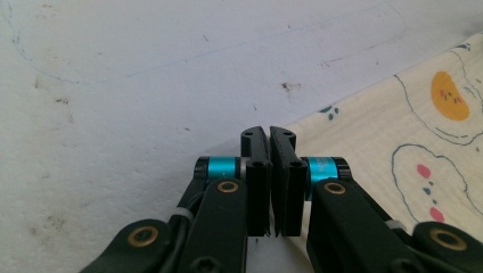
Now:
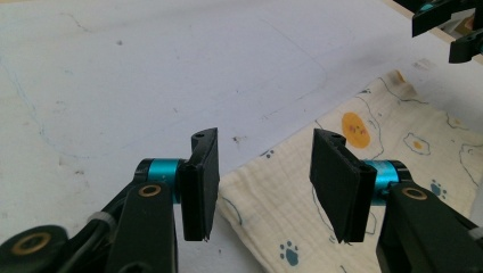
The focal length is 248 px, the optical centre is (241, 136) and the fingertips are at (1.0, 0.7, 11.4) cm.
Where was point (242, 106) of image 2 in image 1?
[295, 46]
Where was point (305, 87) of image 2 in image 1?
[379, 34]
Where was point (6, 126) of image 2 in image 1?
out of view
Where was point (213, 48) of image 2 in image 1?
out of view
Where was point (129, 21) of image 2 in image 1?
out of view
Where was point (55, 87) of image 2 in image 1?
out of view
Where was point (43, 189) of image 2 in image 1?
[6, 117]
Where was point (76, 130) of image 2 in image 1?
[66, 45]
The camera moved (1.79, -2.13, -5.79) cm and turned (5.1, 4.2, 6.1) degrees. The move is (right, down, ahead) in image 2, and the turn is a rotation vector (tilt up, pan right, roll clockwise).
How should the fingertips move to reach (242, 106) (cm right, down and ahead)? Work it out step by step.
In image 1: (295, 46)
Lens distortion: small
With the camera's turn undone = (295, 46) rotated by (-5.1, -4.2, -6.1) degrees = (267, 67)
Parallax in y = 67 - 106 = -39 px
Pixels from centre = 67 - 136 = -69 px
Depth = (focal length * move down - pixels from centre * move ahead) / parallax = (248 * (-2.13) - (-69) * (-5.79)) / (-39) = (-528.24 - 399.51) / (-39) = -927.75 / (-39) = 23.8 cm
Right of the camera = (x - centre x) * depth / focal length = (242 - 241) * 23.8 / 248 = 0.1 cm
Down from the camera = (y - centre y) * depth / focal length = (106 - 136) * 23.8 / 248 = -2.9 cm
From the fingertips = (right, down, depth) - fingertips = (0.1, -2.9, 23.8) - (1.0, 0.7, 11.4) = (-0.9, -3.6, 12.4) cm
If I closed now, would that point be between the fingertips? no
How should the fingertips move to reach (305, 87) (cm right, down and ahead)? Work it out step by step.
In image 1: (379, 34)
Lens distortion: small
With the camera's turn undone = (379, 34) rotated by (-5.1, -4.2, -6.1) degrees = (343, 50)
Parallax in x = 343 - 305 = 38 px
Pixels from centre = 343 - 241 = 102 px
Depth = (focal length * move right - pixels from centre * move ahead) / parallax = (248 * 1.79 - 102 * (-5.79)) / 38 = (443.92 - (-590.58)) / 38 = 1034.5 / 38 = 27.2 cm
Right of the camera = (x - centre x) * depth / focal length = (305 - 241) * 27.2 / 248 = 7.0 cm
Down from the camera = (y - centre y) * depth / focal length = (87 - 136) * 27.2 / 248 = -5.4 cm
From the fingertips = (right, down, depth) - fingertips = (7.0, -5.4, 27.2) - (1.0, 0.7, 11.4) = (6.0, -6.1, 15.8) cm
If I closed now, would that point be between the fingertips? no
